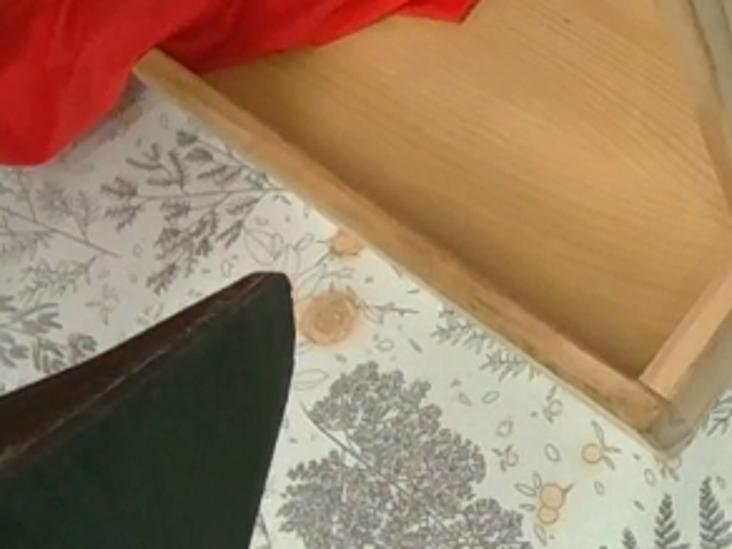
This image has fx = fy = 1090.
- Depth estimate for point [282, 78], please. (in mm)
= 597
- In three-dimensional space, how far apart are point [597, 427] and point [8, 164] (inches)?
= 13.8
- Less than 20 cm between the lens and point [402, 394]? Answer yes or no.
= no
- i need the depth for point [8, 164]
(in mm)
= 623
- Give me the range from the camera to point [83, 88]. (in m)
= 0.601
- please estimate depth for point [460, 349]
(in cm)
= 50.1
